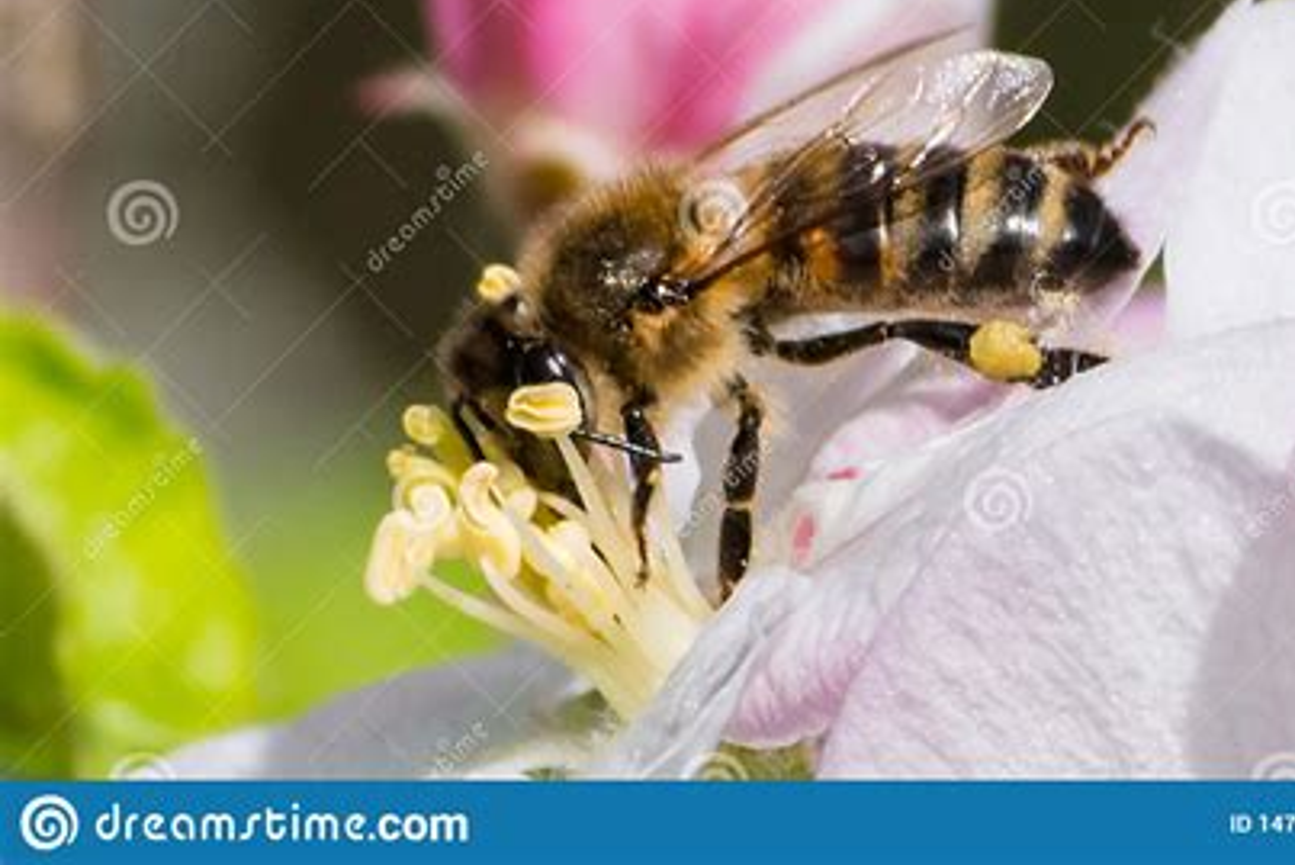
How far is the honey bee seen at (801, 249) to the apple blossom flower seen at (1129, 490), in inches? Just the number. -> 0.7
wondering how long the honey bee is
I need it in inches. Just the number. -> 0.6
